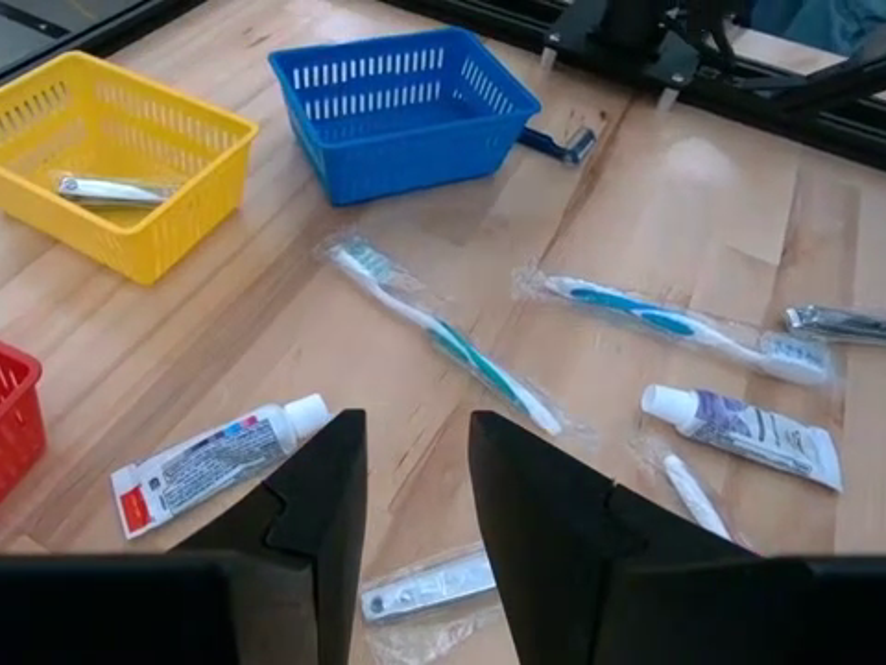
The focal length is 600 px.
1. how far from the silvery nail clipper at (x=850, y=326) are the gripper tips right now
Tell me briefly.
approx 14.8 inches
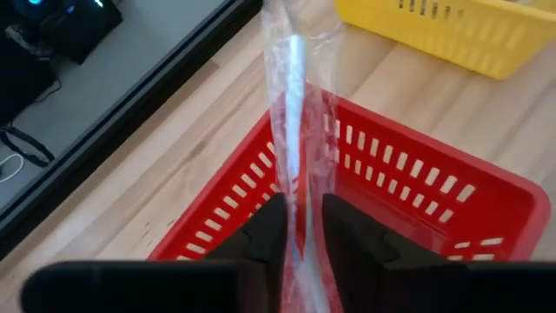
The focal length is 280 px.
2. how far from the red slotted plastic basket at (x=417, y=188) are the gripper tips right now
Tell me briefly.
approx 2.3 inches
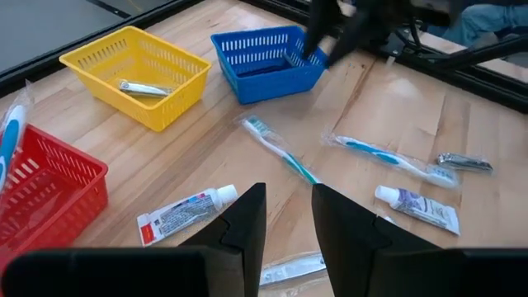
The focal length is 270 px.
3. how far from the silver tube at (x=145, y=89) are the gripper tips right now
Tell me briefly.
approx 13.1 inches
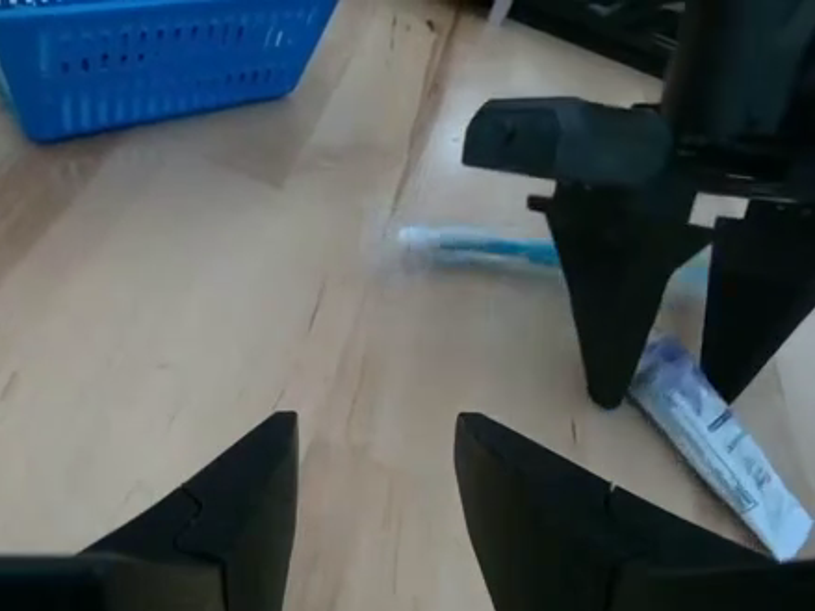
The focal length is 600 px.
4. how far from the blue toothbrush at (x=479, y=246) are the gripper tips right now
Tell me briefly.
approx 6.5 inches
